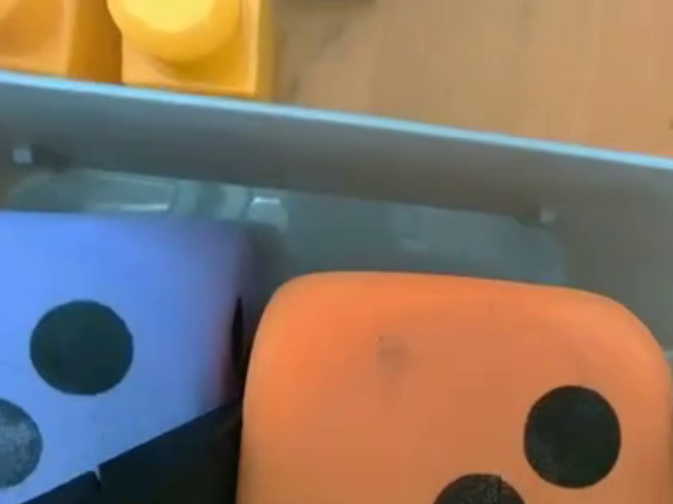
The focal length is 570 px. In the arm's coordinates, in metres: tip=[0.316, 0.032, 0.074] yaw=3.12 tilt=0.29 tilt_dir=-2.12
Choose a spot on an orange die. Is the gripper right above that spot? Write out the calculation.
Orange die: at (453, 459)
Spot straight below the gripper: (456, 414)
Error right in the picture ≈ -0.006 m
Error up in the picture ≈ -0.001 m
Picture right, in the arm's axes = (cos(yaw), sin(yaw)) = (cos(3.12), sin(3.12)) = (-1.000, 0.022)
Picture up, in the arm's axes = (-sin(yaw), cos(yaw)) = (-0.022, -1.000)
Move = error right · picture right + error up · picture up = -0.006 · (-1.000, 0.022) + (-0.001) · (-0.022, -1.000) = (0.006, 0.001) m
Target = tip + move = (0.316, 0.032) + (0.006, 0.001) = (0.322, 0.033) m
Distance to move = √(0.006² + 0.001²) = 0.006 m
Lined up (within 0.02 m)? 0.006 < 0.02, so yes
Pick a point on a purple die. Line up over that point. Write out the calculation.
Purple die: at (18, 400)
Spot straight below the gripper: (456, 414)
Error right in the picture ≈ -0.079 m
Error up in the picture ≈ 0.006 m
Picture right, in the arm's axes = (cos(yaw), sin(yaw)) = (cos(3.12), sin(3.12)) = (-1.000, 0.022)
Picture up, in the arm's axes = (-sin(yaw), cos(yaw)) = (-0.022, -1.000)
Move = error right · picture right + error up · picture up = -0.079 · (-1.000, 0.022) + 0.006 · (-0.022, -1.000) = (0.079, -0.008) m
Target = tip + move = (0.316, 0.032) + (0.079, -0.008) = (0.395, 0.024) m
Distance to move = √(0.079² + (-0.008)²) = 0.079 m
Lined up already (within 0.02 m)? 0.079 ≥ 0.02, so no
